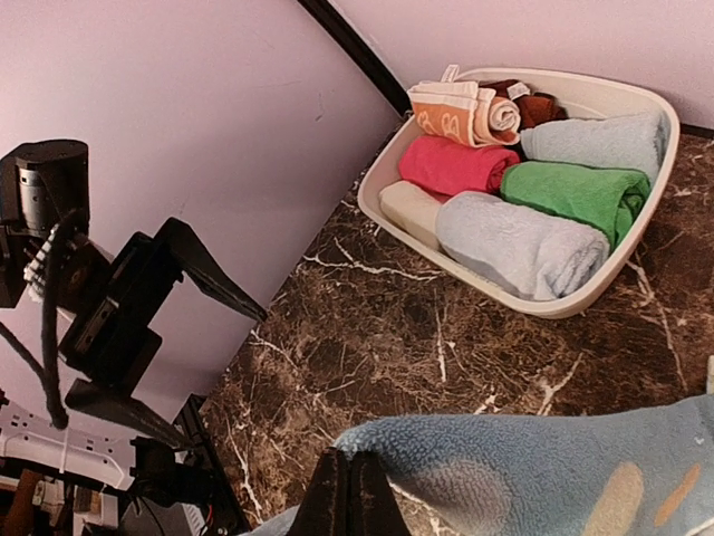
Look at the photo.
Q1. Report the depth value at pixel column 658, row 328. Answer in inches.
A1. 10 inches

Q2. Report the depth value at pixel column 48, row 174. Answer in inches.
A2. 8 inches

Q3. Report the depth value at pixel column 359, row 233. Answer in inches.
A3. 23 inches

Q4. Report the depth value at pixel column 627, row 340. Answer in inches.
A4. 11 inches

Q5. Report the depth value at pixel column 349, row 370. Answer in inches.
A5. 18 inches

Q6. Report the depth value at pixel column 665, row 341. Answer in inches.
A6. 10 inches

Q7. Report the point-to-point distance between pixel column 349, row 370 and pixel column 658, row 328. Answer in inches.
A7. 14 inches

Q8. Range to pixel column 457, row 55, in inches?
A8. 20 inches

